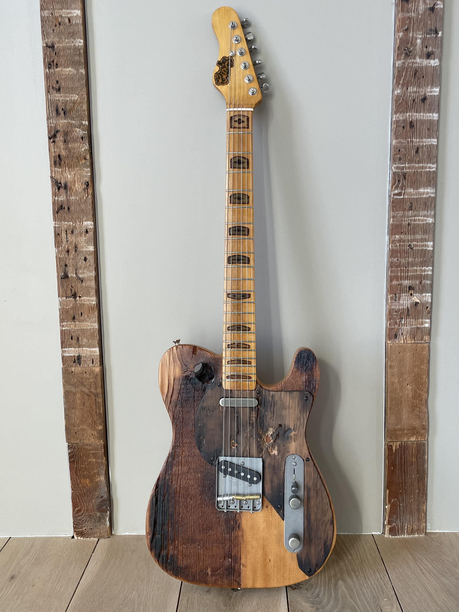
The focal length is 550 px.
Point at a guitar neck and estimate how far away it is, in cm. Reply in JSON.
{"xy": [240, 258], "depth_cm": 91.9}
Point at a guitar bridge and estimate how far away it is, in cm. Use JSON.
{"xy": [239, 484], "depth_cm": 91.6}
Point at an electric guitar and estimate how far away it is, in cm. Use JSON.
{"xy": [236, 418], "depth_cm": 91.9}
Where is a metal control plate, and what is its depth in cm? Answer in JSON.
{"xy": [289, 512], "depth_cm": 91.4}
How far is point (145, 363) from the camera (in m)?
1.02
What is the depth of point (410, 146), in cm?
95.4
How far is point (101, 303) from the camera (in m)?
1.01
